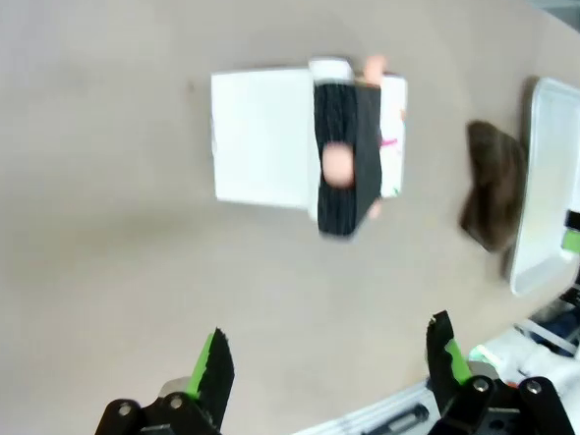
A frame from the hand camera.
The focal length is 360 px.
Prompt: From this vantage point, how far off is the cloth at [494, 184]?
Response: roughly 414 mm

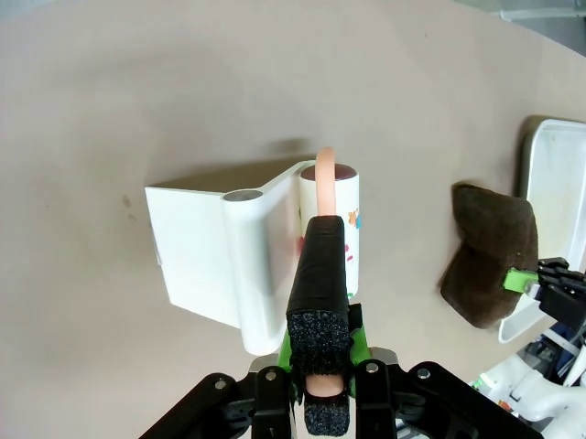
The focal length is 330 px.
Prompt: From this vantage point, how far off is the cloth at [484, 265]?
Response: roughly 330 mm

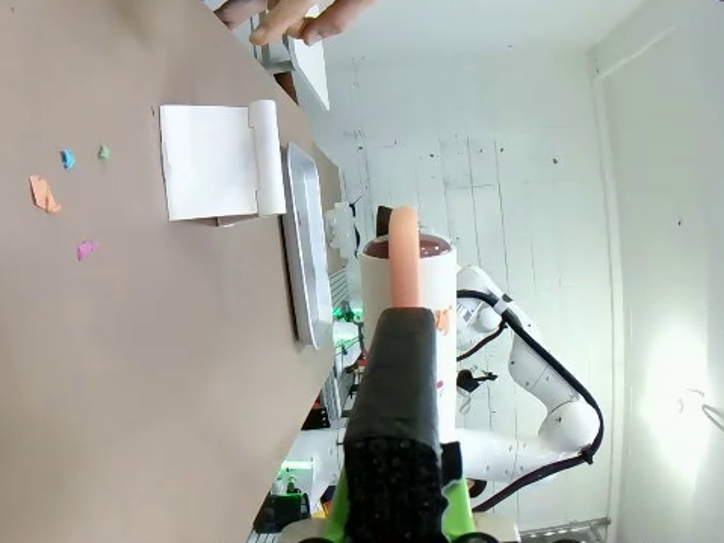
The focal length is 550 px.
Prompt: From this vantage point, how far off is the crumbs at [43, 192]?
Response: roughly 273 mm

